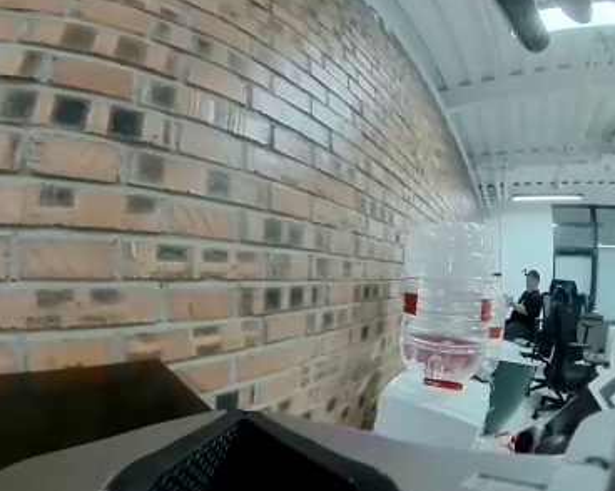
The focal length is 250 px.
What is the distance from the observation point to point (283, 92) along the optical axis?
1.630ft

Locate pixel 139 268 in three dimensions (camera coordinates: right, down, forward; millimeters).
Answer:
(-209, 25, 268)

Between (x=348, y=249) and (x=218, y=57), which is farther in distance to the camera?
(x=348, y=249)

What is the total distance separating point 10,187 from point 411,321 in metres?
0.846

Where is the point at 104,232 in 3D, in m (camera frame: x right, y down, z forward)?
(-0.237, -0.022, 0.237)

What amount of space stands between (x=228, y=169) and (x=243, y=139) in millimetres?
68

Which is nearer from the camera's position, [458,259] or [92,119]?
[92,119]

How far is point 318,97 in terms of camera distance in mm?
593

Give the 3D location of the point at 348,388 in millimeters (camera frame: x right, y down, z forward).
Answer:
(136, 409, 684)

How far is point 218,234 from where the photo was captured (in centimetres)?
36.5

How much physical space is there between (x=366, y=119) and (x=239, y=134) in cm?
53.1

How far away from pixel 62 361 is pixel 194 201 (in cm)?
27.9

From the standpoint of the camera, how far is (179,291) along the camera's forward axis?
31.2cm

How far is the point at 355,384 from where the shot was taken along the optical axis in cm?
71.3

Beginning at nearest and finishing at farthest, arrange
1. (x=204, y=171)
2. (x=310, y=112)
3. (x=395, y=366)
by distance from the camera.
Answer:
(x=204, y=171) < (x=310, y=112) < (x=395, y=366)

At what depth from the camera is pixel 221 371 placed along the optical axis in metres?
0.358

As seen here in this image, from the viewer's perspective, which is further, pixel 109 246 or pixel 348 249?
pixel 348 249

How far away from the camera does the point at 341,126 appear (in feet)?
2.179

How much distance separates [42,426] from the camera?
91 mm

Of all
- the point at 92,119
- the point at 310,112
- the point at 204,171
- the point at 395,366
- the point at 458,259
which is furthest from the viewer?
the point at 395,366

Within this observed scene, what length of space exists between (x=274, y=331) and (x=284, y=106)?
45.3cm

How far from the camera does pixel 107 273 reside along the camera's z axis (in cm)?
23.6

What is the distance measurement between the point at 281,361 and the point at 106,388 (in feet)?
1.120
